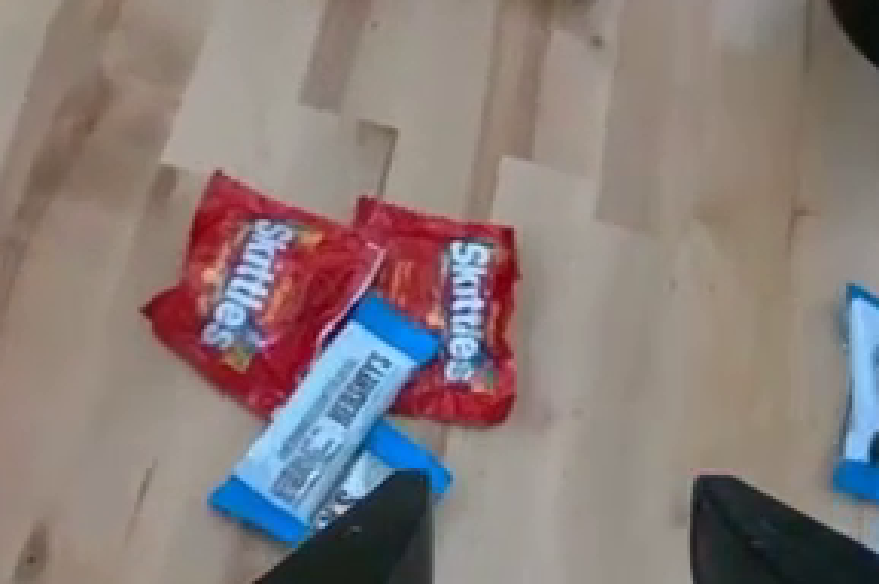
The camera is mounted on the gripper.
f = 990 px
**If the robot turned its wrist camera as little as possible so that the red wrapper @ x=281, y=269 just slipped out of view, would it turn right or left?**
right

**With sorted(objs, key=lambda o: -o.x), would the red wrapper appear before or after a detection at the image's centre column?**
after

